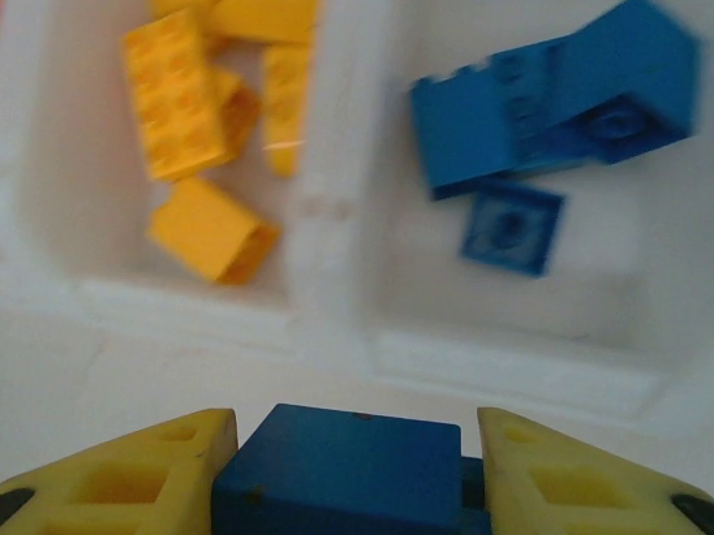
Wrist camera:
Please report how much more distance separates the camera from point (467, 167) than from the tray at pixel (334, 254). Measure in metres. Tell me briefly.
It's 0.037 metres deeper.
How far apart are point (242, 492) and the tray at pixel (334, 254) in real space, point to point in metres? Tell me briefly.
0.084 metres
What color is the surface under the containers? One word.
White
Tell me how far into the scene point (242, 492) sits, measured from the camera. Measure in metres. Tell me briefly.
Close to 0.073 metres.
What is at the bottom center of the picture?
a blue block
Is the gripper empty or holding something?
holding something
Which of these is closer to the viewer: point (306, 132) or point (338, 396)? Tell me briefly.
Point (306, 132) is closer.
